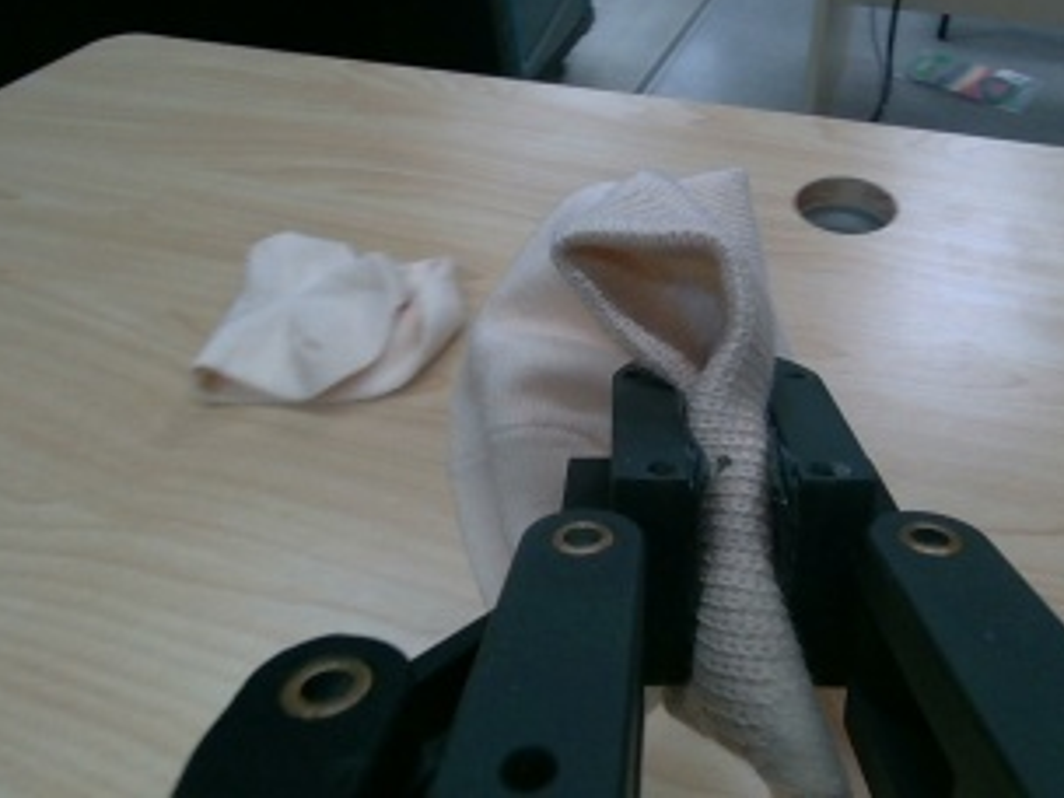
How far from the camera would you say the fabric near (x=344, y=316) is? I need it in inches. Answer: 12
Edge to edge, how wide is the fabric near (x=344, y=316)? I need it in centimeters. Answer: 10
